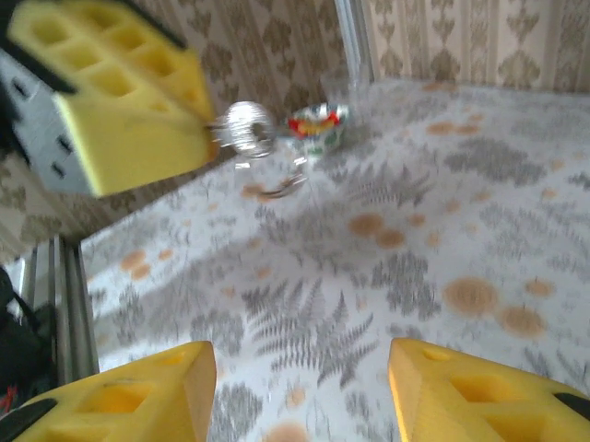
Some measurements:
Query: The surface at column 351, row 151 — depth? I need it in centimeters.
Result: ~57.4 centimeters
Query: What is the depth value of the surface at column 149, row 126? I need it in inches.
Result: ~4.0 inches
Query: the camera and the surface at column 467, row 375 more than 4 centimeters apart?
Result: yes
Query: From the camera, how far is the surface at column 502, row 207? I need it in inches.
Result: ~14.9 inches
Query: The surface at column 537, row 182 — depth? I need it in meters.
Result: ~0.392 meters
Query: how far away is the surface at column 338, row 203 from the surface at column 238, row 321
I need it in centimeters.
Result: ~20.2 centimeters
